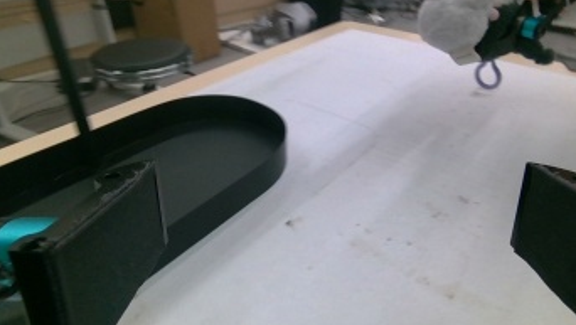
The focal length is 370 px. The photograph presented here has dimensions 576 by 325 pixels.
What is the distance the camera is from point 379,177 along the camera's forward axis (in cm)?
32.1

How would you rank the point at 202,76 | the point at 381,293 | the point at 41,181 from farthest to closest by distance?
the point at 202,76, the point at 41,181, the point at 381,293

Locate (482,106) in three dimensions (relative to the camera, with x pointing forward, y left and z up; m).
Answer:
(0.434, -0.237, 0.068)

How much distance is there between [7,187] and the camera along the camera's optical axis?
11.45 inches

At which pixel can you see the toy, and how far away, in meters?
[457,9], 0.243 meters

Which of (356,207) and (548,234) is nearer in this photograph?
(548,234)

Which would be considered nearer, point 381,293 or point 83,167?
point 381,293

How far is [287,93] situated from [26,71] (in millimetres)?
2357

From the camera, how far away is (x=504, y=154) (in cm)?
35.0

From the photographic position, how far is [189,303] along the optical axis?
0.222 meters

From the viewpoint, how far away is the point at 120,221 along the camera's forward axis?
0.238ft

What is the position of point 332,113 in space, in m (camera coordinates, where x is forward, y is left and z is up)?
(0.421, -0.052, 0.057)

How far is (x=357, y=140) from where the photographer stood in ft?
1.223

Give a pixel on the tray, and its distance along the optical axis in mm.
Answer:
(197, 147), 361 mm

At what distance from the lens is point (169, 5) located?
204.2 cm

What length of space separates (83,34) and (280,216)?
184.4cm

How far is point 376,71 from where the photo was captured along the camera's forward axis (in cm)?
52.4

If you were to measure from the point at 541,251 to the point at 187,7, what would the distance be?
228.5cm

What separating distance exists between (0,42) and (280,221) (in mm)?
1775
